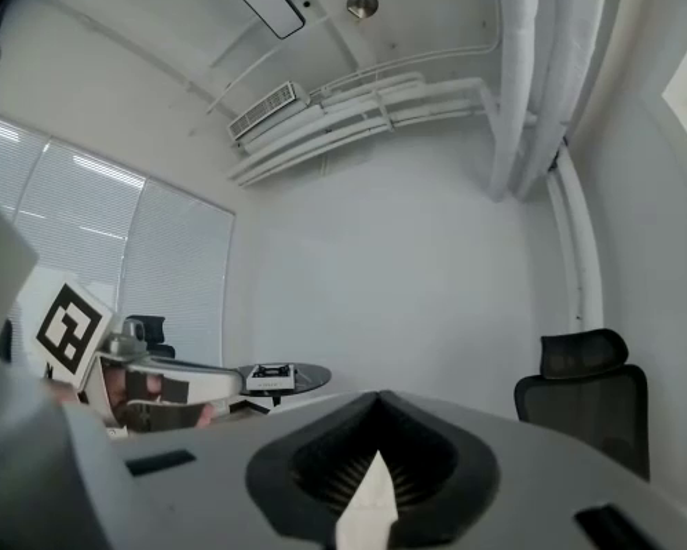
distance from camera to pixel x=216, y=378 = 0.5 ft.
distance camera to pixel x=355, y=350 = 5.5 ft.
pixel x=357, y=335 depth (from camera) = 5.6 ft.
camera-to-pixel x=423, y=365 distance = 4.5 ft.
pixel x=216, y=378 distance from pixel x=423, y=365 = 5.0 ft.
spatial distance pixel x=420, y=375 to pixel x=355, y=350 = 1.9 ft.
